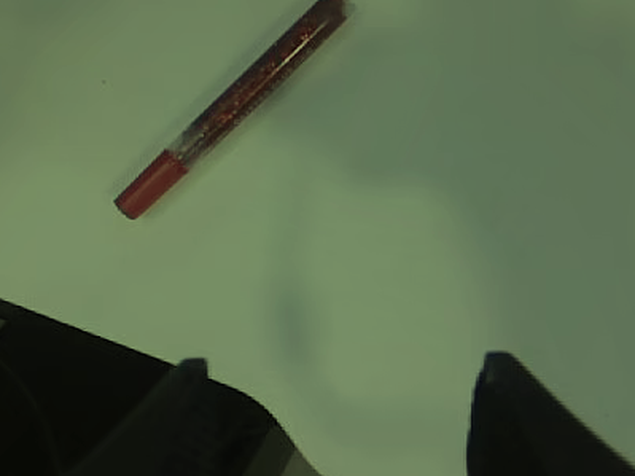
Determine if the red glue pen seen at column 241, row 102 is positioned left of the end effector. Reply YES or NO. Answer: YES
